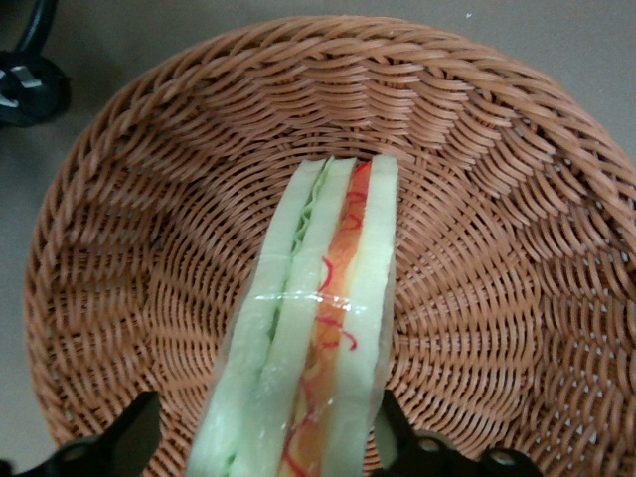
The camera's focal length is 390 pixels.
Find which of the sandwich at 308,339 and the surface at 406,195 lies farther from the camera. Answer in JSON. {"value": "surface at 406,195"}
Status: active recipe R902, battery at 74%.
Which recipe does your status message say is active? R902
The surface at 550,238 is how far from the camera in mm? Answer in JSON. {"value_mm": 180}
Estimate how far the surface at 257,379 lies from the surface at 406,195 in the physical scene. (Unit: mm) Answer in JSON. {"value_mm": 115}
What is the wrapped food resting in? The wrapped food is resting in a round woven basket.
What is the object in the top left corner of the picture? A black object with a cable
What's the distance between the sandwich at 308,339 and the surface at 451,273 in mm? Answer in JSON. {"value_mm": 104}
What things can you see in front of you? I can see a wrapped sandwich, a brown wicker basket, a grey surface, part of a black object with a cable, and my black gripper fingers.
